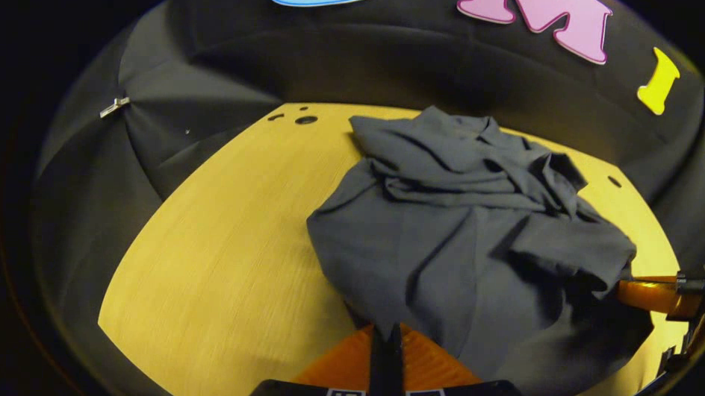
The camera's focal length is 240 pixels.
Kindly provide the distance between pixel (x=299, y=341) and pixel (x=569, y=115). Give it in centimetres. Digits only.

74.9

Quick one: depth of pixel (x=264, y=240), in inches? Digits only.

10.9

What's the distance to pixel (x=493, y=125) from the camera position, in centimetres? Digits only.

48.1

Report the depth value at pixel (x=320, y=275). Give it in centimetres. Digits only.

23.5

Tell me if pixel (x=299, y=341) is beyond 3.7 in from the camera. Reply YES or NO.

YES

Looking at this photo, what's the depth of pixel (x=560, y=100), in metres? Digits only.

0.365

